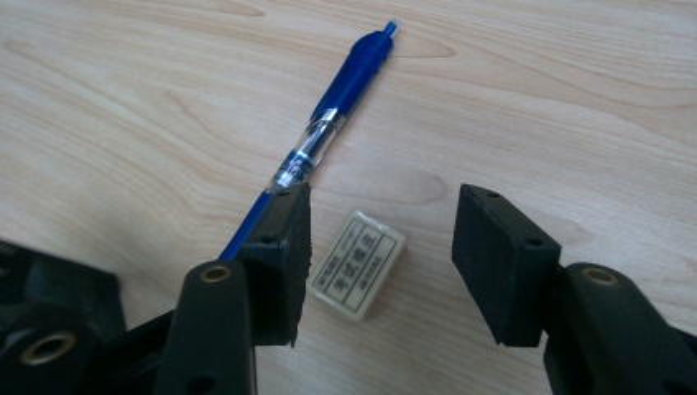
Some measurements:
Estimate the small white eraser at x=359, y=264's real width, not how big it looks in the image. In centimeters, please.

2.1 centimeters

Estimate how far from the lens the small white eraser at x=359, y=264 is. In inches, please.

4.7 inches

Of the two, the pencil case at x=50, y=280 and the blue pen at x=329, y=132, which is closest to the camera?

the pencil case

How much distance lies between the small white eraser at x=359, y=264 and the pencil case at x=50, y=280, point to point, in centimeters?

8.6 centimeters

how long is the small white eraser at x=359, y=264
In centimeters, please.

3.1 centimeters

